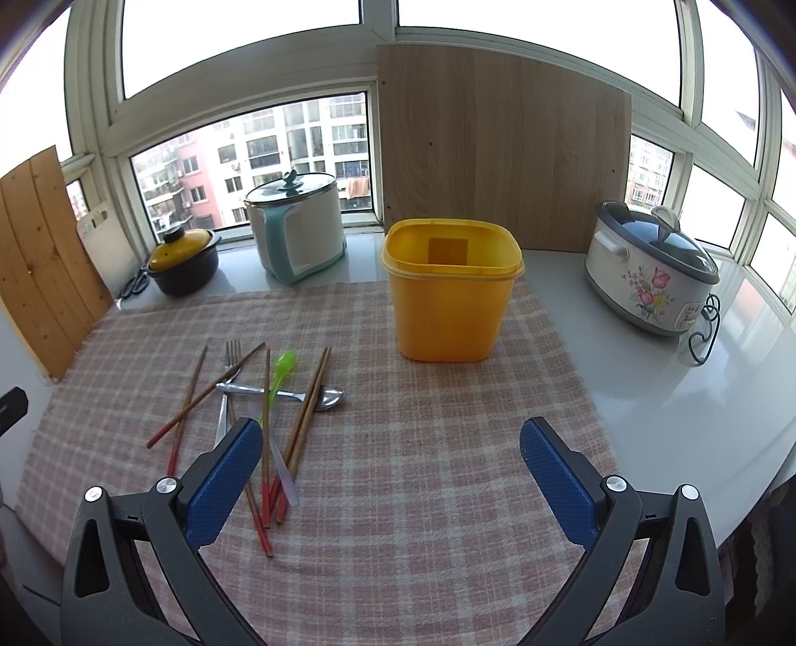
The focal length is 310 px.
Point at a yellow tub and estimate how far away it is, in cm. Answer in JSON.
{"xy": [450, 293], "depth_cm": 28.7}
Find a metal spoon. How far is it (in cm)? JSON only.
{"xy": [299, 395], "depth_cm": 33.7}
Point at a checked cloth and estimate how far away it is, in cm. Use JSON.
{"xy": [448, 447], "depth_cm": 28.9}
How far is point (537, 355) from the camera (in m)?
0.372
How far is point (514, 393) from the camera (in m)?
0.332
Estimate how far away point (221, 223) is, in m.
0.663
